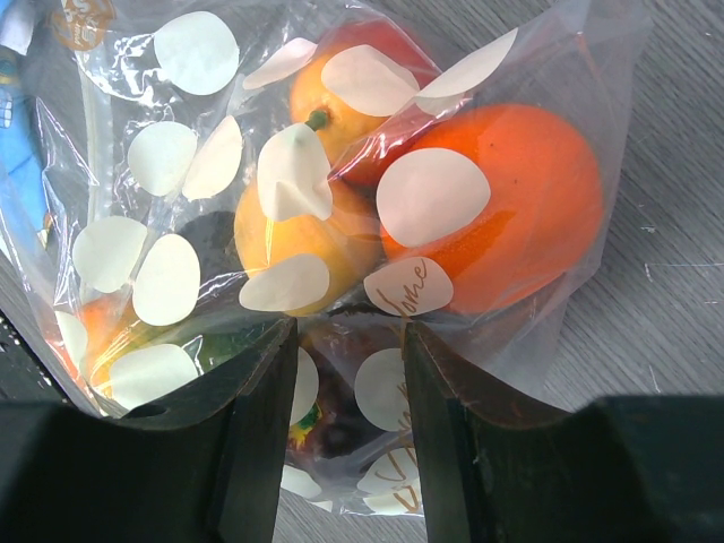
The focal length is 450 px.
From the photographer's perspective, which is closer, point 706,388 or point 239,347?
point 239,347

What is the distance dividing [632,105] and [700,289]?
80 millimetres

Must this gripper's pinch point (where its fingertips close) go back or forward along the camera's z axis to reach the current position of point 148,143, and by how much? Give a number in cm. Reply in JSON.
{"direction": "forward", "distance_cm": 1.9}

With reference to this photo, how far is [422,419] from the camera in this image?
0.355ft

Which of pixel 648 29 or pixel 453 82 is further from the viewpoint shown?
pixel 648 29

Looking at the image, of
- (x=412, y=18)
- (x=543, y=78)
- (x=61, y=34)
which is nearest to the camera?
(x=543, y=78)

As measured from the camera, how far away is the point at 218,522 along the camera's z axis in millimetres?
71

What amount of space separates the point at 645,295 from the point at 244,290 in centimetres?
16.5

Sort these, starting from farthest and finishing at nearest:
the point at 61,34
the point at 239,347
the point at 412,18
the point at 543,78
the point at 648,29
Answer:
the point at 61,34, the point at 412,18, the point at 648,29, the point at 239,347, the point at 543,78

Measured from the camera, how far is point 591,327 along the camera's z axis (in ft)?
0.640

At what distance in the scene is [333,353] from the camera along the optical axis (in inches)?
5.61

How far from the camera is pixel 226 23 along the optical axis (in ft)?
0.525

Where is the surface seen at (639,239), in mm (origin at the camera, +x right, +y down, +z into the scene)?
(118, -16, 184)

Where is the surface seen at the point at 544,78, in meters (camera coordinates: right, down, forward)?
(0.045, -0.048, 0.106)

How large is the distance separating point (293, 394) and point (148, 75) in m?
0.129

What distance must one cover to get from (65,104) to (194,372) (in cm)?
21.4

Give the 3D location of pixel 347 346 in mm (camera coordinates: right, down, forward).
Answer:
(-3, 22, 142)

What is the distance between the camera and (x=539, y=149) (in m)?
0.113

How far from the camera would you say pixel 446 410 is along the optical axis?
0.262ft

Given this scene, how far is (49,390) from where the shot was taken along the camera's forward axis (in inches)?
12.16

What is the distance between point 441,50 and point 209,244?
0.136 metres

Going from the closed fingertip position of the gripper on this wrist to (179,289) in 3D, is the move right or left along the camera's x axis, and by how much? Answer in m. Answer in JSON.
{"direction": "left", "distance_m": 0.052}

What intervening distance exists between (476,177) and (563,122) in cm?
2.7

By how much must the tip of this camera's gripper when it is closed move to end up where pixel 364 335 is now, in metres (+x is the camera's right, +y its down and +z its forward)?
(0.005, 0.001, -0.007)

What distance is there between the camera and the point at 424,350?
113mm

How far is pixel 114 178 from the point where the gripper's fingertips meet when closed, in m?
0.107

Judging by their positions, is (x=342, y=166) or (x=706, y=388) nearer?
(x=342, y=166)
